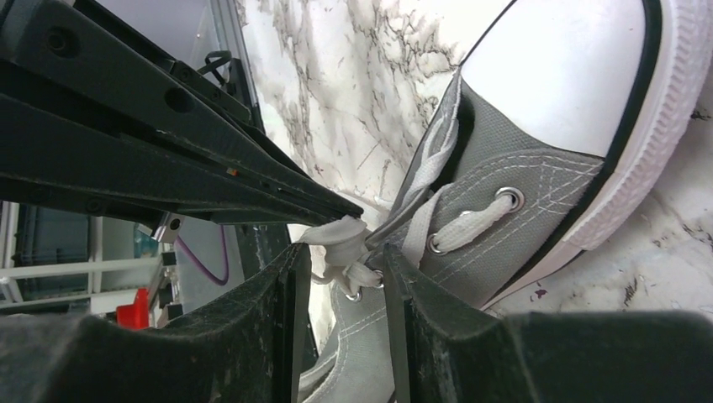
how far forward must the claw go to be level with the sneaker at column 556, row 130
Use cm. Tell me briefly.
Approximately 0.7 cm.
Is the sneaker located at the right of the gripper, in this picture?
Yep.
